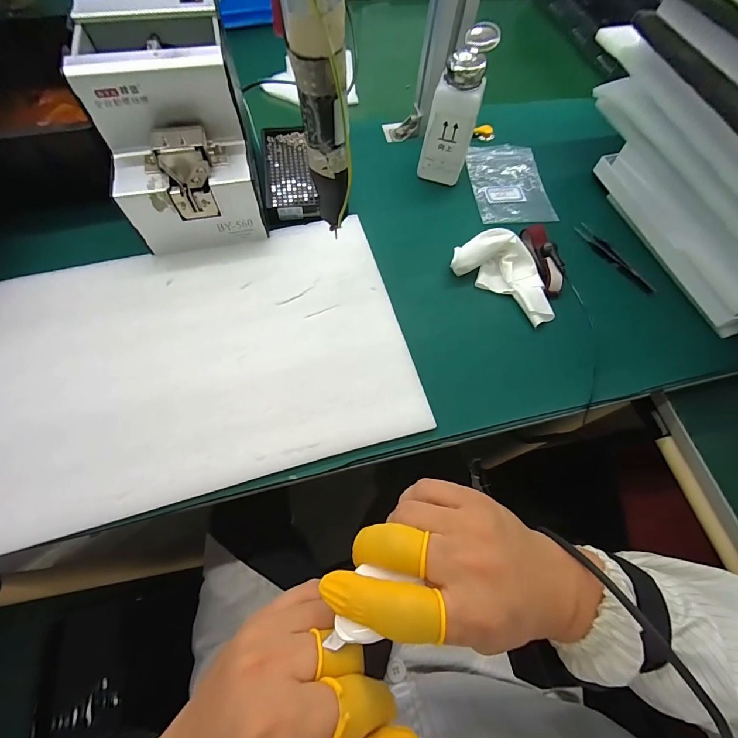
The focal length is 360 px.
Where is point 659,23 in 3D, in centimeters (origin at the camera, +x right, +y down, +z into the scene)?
(27.5, -32.7, 34.3)

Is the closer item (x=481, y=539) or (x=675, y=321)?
(x=481, y=539)

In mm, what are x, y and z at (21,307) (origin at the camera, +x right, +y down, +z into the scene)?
(-338, -59, 344)

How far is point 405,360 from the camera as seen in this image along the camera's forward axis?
1.126ft

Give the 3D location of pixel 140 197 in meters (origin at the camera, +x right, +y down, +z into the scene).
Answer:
(-0.209, -0.155, 0.324)

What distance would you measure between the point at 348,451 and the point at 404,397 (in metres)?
0.071

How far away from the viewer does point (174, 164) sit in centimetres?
32.1

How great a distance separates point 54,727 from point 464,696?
0.878 meters

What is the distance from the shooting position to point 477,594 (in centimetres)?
17.0

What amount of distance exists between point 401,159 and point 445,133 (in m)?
0.086

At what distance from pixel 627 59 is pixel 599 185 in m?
0.127

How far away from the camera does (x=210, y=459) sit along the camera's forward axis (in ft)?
0.973

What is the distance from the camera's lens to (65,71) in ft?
0.911

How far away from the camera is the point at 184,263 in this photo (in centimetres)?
38.2

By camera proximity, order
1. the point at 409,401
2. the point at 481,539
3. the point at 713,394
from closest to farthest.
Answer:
the point at 481,539
the point at 409,401
the point at 713,394

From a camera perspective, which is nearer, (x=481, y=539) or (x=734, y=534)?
(x=481, y=539)

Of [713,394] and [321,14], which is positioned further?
[713,394]

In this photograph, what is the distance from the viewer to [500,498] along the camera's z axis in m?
0.883

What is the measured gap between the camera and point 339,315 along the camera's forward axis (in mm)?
363

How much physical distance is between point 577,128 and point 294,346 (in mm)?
575

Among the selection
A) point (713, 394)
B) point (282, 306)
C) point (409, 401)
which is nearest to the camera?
point (409, 401)

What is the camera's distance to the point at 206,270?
379 millimetres

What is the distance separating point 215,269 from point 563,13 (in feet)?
2.554
